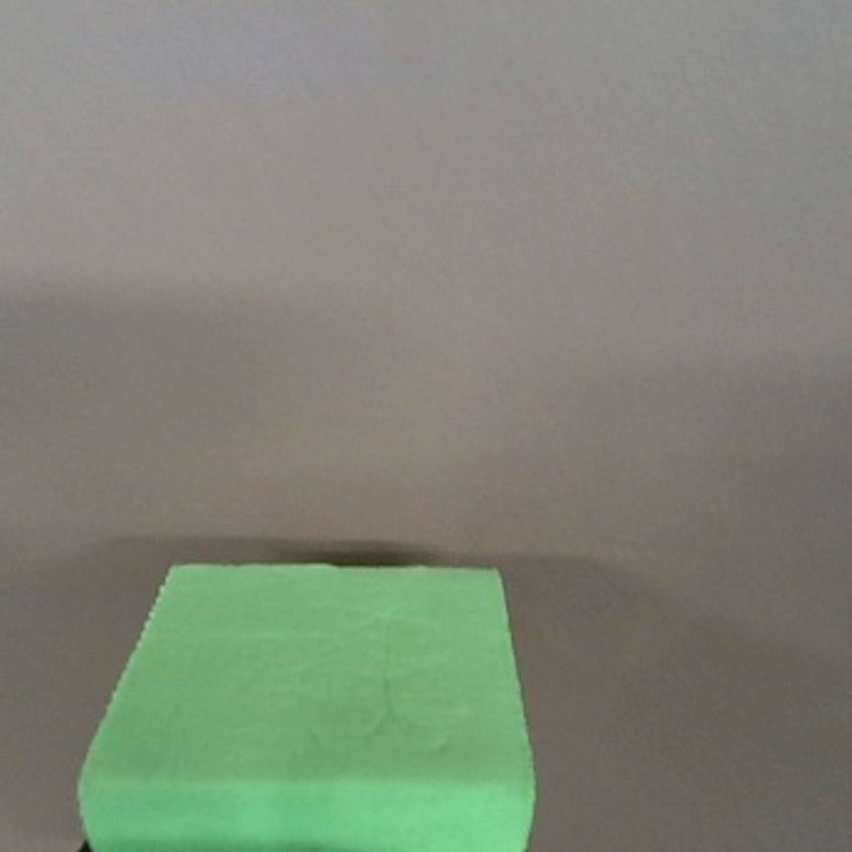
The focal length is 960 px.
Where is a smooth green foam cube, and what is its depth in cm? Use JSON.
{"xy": [304, 789], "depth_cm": 12.2}
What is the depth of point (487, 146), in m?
0.171
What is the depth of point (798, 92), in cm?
16.4
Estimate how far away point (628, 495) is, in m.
0.192
